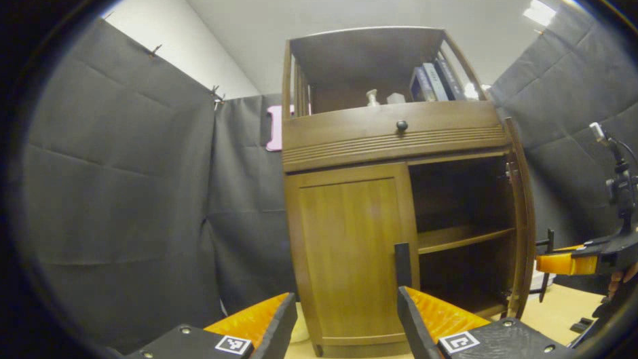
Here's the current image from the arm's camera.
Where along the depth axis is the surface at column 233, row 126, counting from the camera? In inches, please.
51.9
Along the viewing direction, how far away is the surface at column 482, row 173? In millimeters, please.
594
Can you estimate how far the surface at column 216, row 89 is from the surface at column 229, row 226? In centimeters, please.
116.6
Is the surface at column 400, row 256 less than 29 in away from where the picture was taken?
Yes
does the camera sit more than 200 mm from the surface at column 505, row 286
Yes
